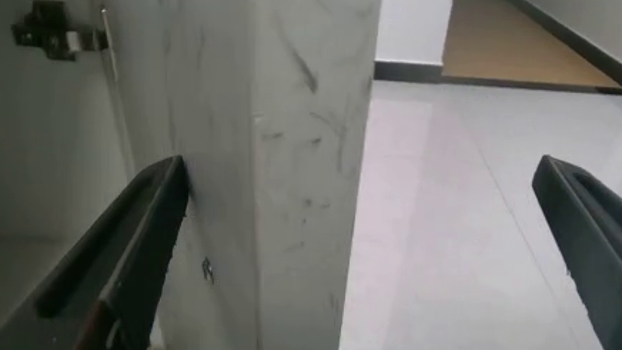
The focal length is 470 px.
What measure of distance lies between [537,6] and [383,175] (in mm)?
1812

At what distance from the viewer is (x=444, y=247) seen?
107.6 centimetres

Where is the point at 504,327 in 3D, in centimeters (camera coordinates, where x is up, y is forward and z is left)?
(-29.8, 88.8, -37.8)

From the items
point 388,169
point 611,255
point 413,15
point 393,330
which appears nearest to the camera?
point 611,255

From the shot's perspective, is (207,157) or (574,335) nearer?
(207,157)

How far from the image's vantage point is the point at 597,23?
2.035 meters

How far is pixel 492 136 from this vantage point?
1.546 m

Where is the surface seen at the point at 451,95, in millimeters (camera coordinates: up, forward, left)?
(311, 1819, -547)

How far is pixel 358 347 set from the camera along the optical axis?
0.833 metres

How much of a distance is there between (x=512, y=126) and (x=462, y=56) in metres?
0.579

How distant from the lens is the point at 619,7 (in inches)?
74.88

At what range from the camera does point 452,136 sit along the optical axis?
153.4 centimetres

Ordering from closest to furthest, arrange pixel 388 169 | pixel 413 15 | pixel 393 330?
1. pixel 393 330
2. pixel 388 169
3. pixel 413 15

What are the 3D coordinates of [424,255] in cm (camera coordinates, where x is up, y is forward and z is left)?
(-18.1, 104.8, -25.7)

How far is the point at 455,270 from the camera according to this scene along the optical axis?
3.329ft

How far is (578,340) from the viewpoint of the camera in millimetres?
869

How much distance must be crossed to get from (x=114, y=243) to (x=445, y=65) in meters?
2.029

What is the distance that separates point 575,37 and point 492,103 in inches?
30.36

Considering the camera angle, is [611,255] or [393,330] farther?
[393,330]

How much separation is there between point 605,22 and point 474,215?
4.574 feet

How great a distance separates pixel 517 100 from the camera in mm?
1777

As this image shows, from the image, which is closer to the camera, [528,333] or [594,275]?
[594,275]

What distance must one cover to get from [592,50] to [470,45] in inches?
20.83
